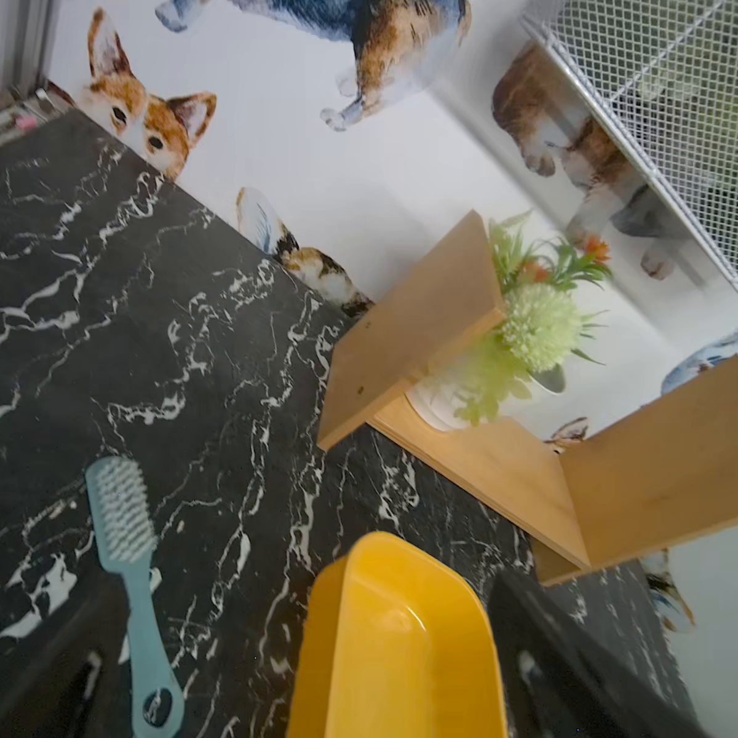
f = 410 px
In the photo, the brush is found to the left of the gripper.
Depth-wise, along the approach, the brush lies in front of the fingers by 13.6 cm.
